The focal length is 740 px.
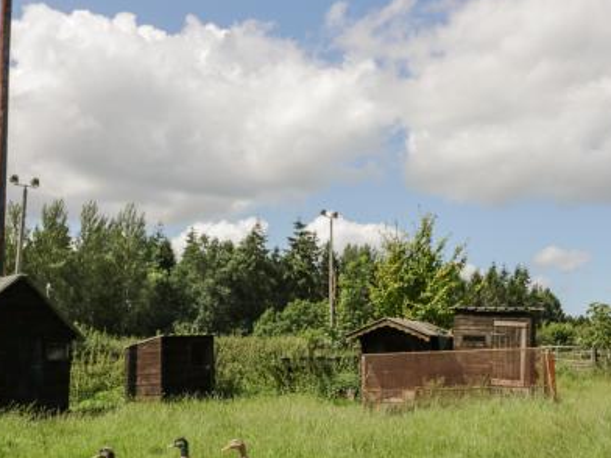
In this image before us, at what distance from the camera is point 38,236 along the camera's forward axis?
59.4 meters

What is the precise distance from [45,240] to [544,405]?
171 ft

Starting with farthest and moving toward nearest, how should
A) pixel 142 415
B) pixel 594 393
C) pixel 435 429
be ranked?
pixel 594 393 > pixel 142 415 > pixel 435 429

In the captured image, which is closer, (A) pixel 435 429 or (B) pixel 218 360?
(A) pixel 435 429

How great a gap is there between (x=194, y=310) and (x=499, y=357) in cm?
5338

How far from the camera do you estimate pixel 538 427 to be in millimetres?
11071

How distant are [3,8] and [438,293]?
20.5m

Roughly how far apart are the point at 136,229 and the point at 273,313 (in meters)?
15.9

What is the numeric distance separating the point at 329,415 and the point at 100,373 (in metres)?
11.5

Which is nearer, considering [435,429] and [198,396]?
[435,429]

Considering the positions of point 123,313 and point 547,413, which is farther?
point 123,313

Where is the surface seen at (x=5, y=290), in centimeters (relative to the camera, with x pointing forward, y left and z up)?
(1624, 656, -137)

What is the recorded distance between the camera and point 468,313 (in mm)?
27915

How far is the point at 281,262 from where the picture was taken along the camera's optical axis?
249ft

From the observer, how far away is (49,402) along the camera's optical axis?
1668 cm

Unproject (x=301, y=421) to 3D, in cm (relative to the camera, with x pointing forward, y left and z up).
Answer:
(1330, 7, -354)

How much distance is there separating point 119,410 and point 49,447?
5200 mm

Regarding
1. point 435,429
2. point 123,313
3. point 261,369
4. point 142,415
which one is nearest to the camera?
point 435,429

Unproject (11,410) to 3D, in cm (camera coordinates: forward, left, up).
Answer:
(1519, 606, -377)

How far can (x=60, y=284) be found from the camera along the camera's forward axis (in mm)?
57876

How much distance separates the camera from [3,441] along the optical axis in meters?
11.1

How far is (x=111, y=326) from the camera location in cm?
6217

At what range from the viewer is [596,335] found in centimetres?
3292
